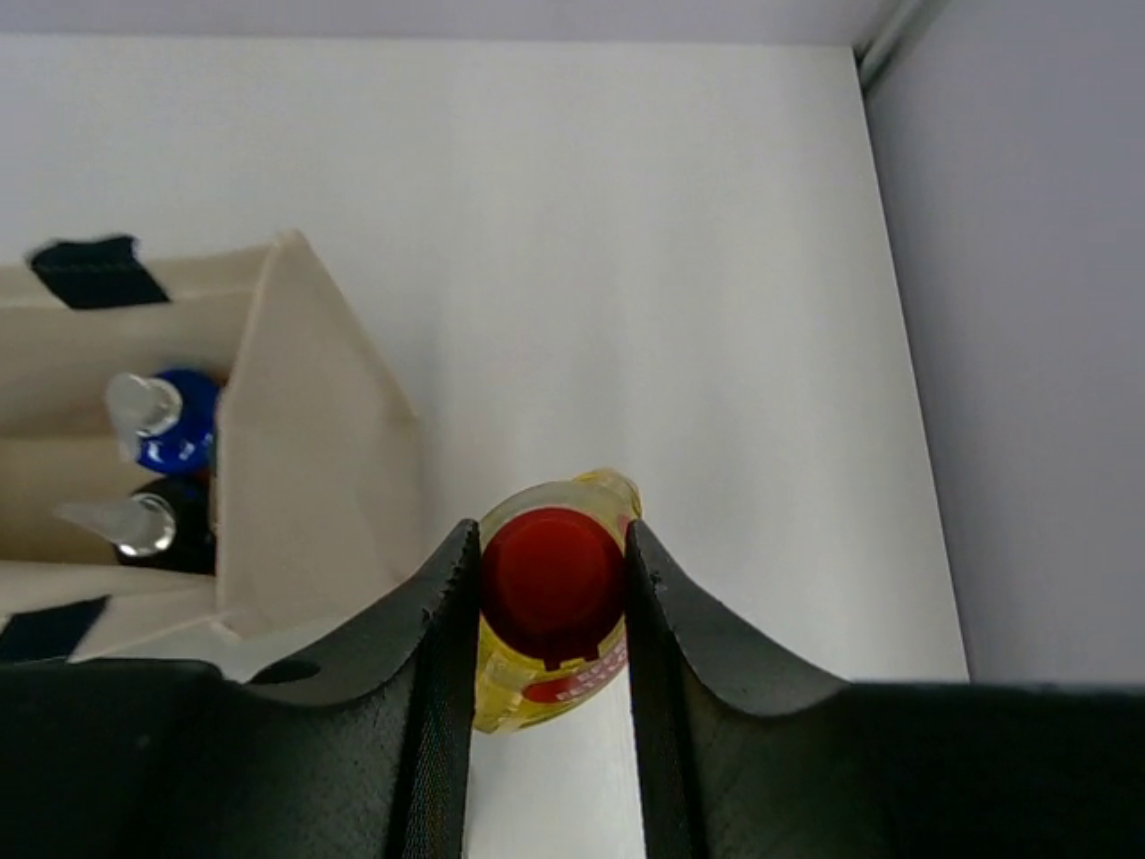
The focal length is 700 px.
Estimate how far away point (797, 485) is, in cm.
52.6
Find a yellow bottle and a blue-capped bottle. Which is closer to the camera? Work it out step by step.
Yellow bottle: at (550, 645), depth ≈ 12.4 cm
Blue-capped bottle: at (161, 412), depth ≈ 32.4 cm
Comparison: 12.4 < 32.4
Answer: yellow bottle
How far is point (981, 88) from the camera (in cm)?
49.4
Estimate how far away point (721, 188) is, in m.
0.574
